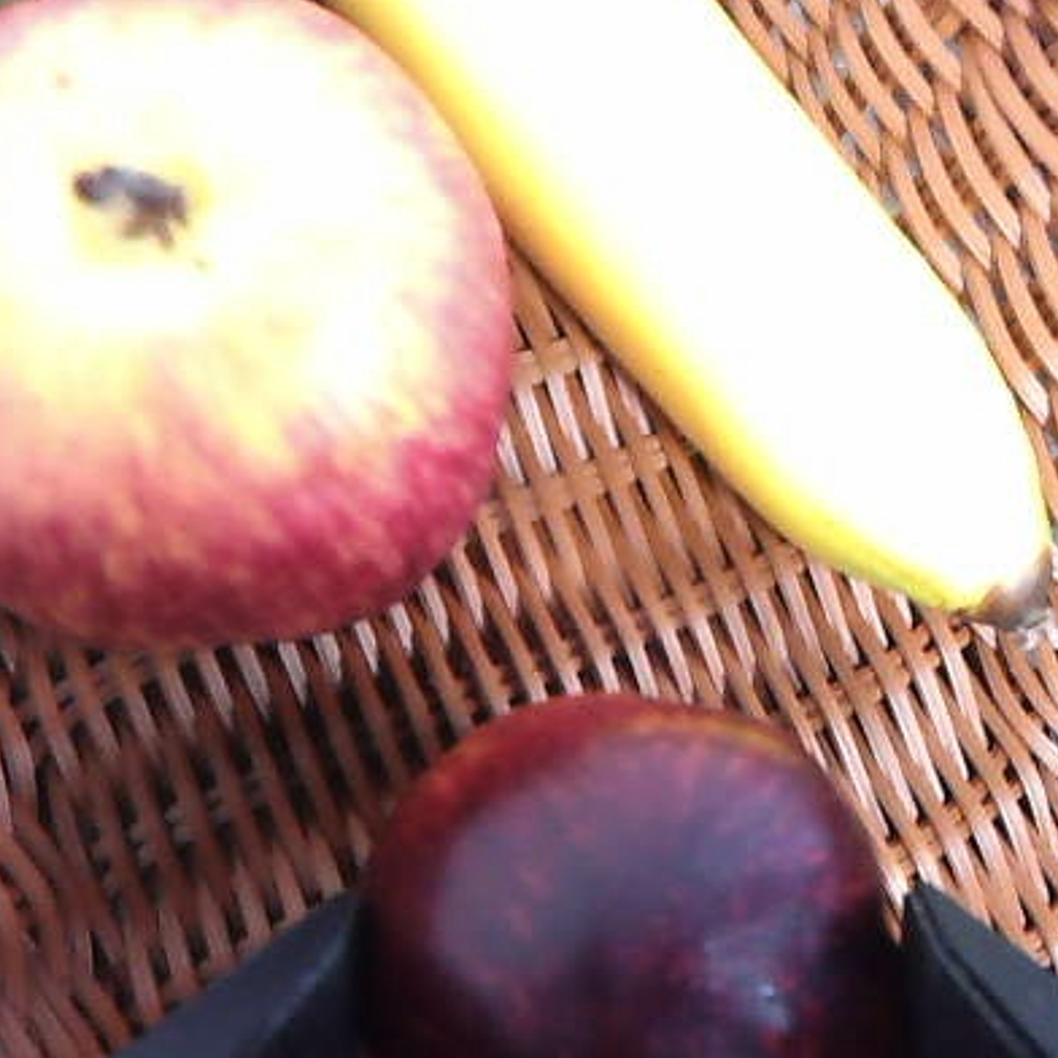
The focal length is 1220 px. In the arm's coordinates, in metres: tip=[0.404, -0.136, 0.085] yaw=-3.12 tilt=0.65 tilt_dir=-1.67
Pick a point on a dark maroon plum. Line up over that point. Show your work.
Dark maroon plum: at (638, 1013)
Spot straight below the gripper: (648, 925)
Offset right in the picture: about -0.002 m
Offset up in the picture: about -0.008 m
Picture right, in the arm's axes = (cos(yaw), sin(yaw)) = (cos(-3.12), sin(-3.12)) = (-1.000, -0.022)
Picture up, in the arm's axes = (-sin(yaw), cos(yaw)) = (0.022, -1.000)
Move = offset right * picture right + offset up * picture up = -0.002 * (-1.000, -0.022) + (-0.008) * (0.022, -1.000) = (0.002, 0.008) m
Target = tip + move = (0.404, -0.136) + (0.002, 0.008) = (0.406, -0.128) m
Length of the move = sqrt(0.002^2 + 0.008^2) = 0.008 m
Lined up before moving (within 0.02 m)? 0.008 < 0.02, so yes
